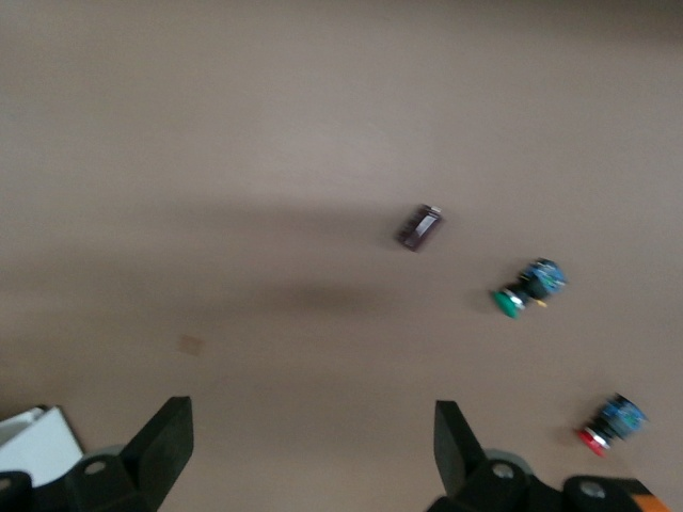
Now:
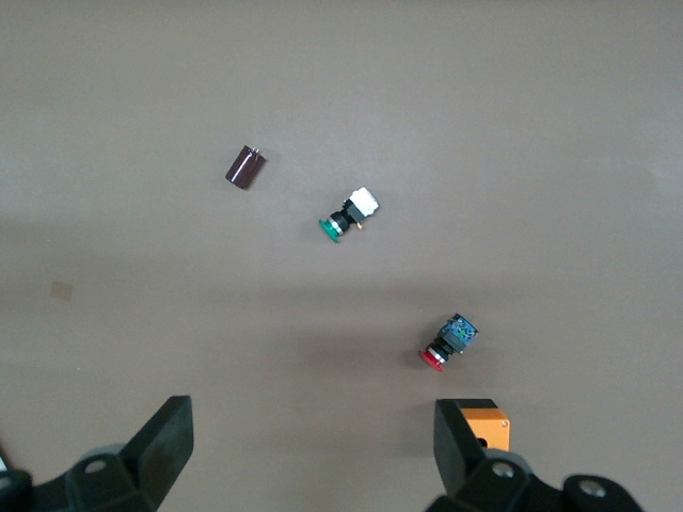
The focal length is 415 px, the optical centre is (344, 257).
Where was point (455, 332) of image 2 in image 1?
[621, 417]
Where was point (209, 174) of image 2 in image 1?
[371, 231]
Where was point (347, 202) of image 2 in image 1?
[531, 276]
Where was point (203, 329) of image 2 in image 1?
[346, 394]
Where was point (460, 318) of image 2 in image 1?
[628, 403]
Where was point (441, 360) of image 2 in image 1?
[601, 441]
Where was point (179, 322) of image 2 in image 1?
[321, 386]
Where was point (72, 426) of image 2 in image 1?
[191, 483]
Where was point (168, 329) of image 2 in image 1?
[307, 392]
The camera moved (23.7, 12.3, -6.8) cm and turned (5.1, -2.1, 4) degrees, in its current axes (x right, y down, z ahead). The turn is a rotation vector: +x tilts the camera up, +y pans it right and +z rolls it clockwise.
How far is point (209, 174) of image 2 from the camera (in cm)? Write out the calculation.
Same point in image 1: (371, 231)
Lens distortion: small
Without the rotation = (371, 231) rotated by (-5.1, 2.1, -4) degrees = (386, 266)
Parallax in x = 386 − 209 = 177 px
Pixels from centre = 386 − 344 = 42 px
Depth = (focal length × move right − pixels from centre × move ahead) ÷ parallax = (415 × 23.7 − 42 × (-6.8)) ÷ 177 = (9835.5 − (-285.6)) ÷ 177 = 10121.1 ÷ 177 = 57.2 cm
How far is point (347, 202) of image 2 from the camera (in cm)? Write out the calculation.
Same point in image 1: (531, 276)
Lens distortion: small
Without the rotation = (531, 276) rotated by (-5.1, 2.1, -4) degrees = (553, 300)
Parallax in x = 553 − 347 = 206 px
Pixels from centre = 553 − 344 = 209 px
Depth = (focal length × move right − pixels from centre × move ahead) ÷ parallax = (415 × 23.7 − 209 × (-6.8)) ÷ 206 = (9835.5 − (-1421.2)) ÷ 206 = 11256.7 ÷ 206 = 54.6 cm
